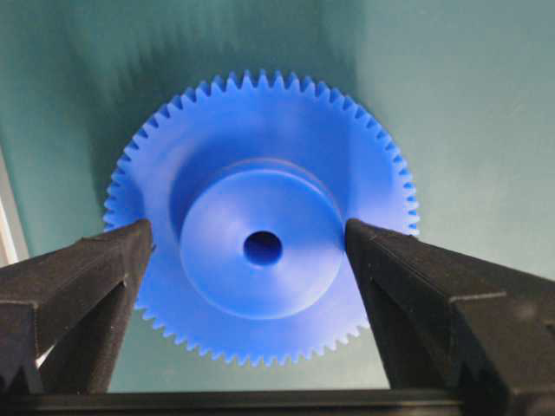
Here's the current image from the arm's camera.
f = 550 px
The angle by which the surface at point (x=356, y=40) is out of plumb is 90 degrees.
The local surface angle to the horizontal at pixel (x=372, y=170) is 6 degrees.
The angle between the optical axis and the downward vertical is 22 degrees.
